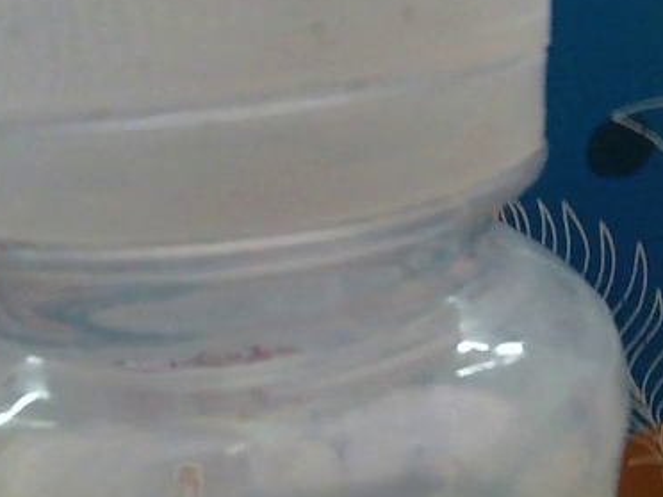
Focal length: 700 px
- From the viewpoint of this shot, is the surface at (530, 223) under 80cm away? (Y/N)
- Y
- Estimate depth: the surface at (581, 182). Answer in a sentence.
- I'd say 39.8cm.
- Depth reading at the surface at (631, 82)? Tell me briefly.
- Somewhere near 38.0cm.
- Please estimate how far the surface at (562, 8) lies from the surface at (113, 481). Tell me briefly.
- Around 36.2cm.
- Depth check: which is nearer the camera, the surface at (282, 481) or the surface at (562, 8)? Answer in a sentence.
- The surface at (282, 481) is in front.
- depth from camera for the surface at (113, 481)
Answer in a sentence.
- I'd say 6.2cm.
